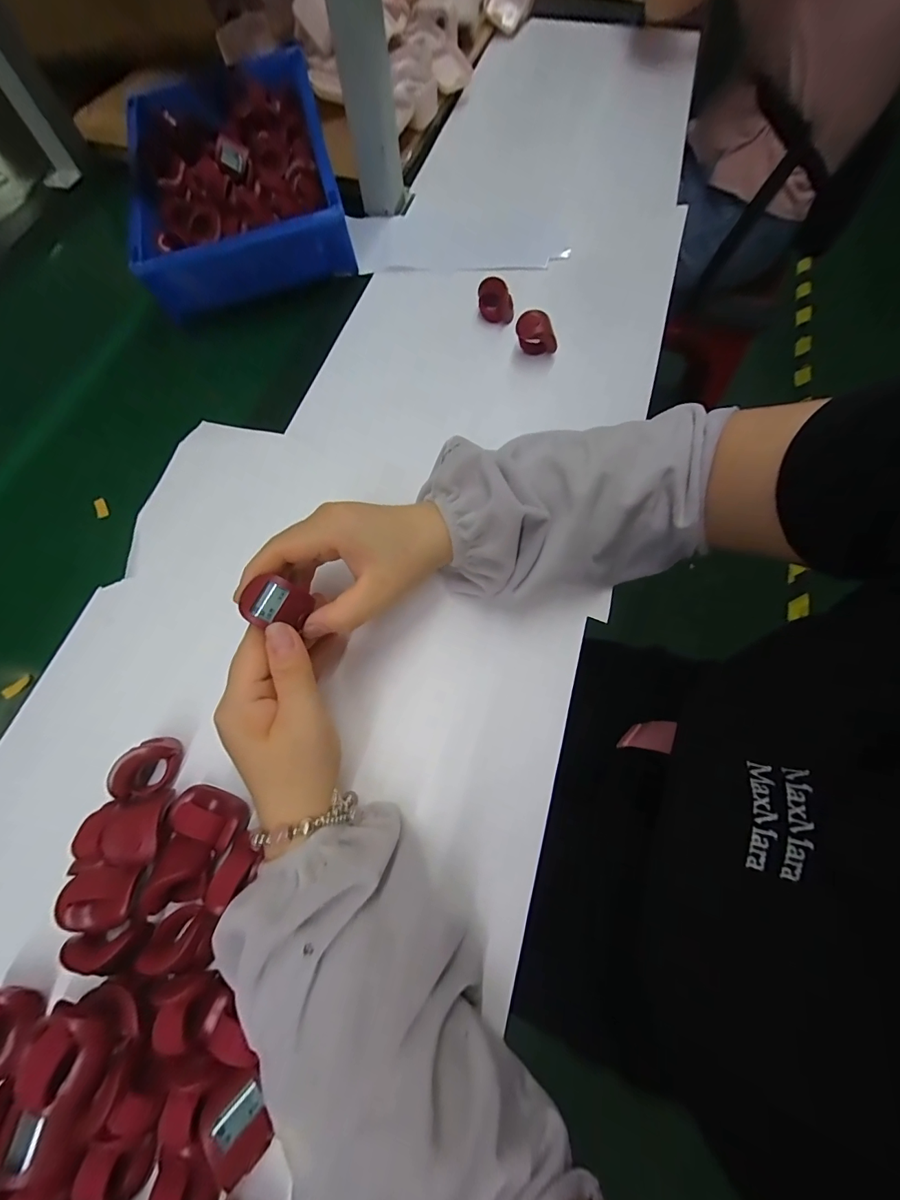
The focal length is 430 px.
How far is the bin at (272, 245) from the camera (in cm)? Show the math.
Opposite edges: (199, 76), (257, 298)
Real span: about 27.0 cm
Span in pixels = sqrt((257 - 199)^2 + (298 - 76)^2) = 229 px
Depth = focal length * real span / span in pixels = 430 * 27.0 / 229 = 50.7 cm
